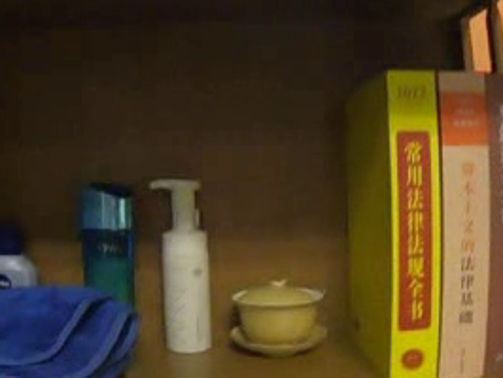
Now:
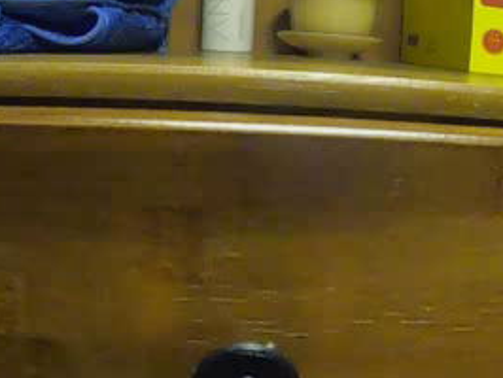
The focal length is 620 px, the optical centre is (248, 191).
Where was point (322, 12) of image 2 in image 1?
[266, 325]
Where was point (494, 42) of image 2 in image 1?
[412, 360]
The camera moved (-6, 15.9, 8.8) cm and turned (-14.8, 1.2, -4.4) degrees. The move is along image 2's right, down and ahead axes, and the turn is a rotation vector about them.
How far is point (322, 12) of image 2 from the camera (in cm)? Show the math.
Same point in image 1: (266, 325)
Lens distortion: too large to triangulate
Depth ≈ 49.0 cm
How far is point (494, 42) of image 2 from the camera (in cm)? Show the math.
Same point in image 1: (412, 360)
Lens distortion: too large to triangulate
Depth ≈ 40.7 cm
